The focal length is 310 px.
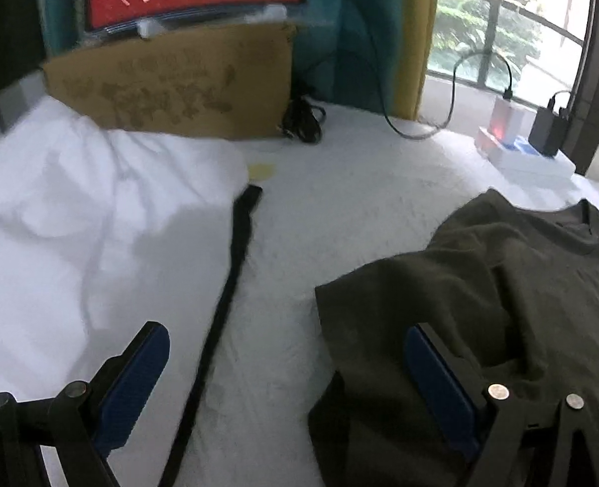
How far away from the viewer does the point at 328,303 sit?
0.175 meters

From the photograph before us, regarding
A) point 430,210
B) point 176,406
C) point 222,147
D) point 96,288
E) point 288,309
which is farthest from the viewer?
point 430,210

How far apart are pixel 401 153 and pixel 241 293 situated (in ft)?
0.813

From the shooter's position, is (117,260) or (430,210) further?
(430,210)

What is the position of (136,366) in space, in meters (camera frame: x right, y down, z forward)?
(-0.050, 0.038, 0.079)

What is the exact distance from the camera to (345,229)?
0.773 feet

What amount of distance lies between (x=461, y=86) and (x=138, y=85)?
1868mm

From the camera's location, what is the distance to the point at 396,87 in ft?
1.211

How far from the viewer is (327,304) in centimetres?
17.4

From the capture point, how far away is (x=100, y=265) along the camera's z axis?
15.7 centimetres

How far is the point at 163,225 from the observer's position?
190 mm

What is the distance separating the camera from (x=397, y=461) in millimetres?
110

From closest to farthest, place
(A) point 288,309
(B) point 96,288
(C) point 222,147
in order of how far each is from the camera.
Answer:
(B) point 96,288 → (A) point 288,309 → (C) point 222,147

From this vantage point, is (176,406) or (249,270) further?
(249,270)

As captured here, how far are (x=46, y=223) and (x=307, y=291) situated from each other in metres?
0.183

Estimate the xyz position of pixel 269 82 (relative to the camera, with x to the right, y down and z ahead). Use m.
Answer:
(-0.029, -0.162, 0.279)

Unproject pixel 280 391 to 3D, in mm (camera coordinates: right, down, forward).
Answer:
(-10, 78, 149)

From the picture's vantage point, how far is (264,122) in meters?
0.311

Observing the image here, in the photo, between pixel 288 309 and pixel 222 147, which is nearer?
pixel 288 309

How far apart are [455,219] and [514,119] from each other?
22.6 centimetres

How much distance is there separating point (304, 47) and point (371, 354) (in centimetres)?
39.0

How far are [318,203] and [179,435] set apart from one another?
0.200 meters

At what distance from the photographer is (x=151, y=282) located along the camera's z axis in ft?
0.531
